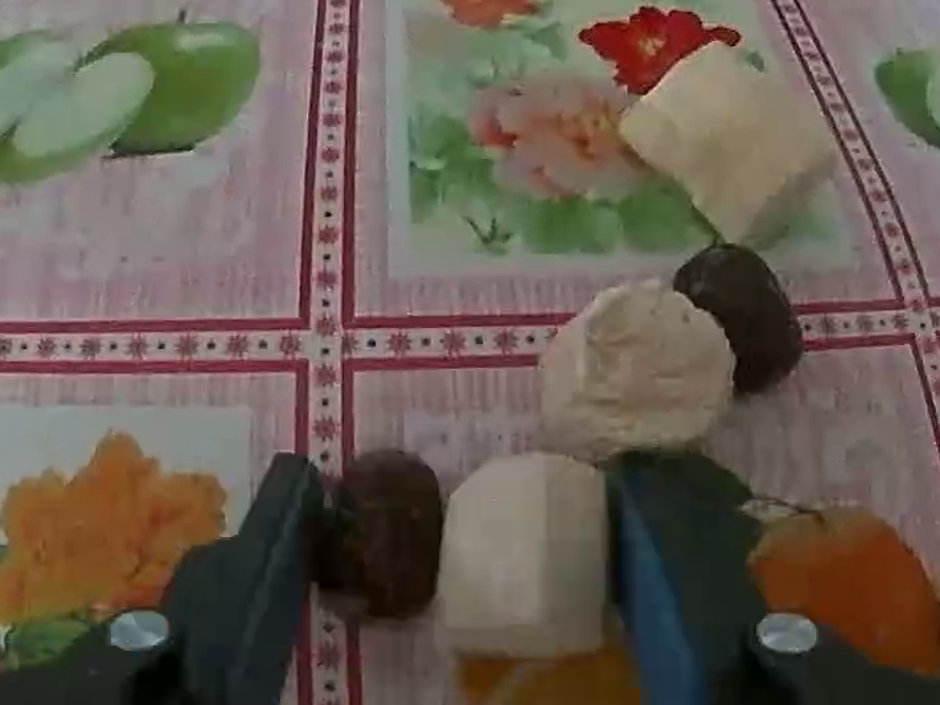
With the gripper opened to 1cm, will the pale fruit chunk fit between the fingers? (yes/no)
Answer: no
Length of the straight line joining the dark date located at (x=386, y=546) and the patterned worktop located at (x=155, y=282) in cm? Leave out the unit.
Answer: 6.7
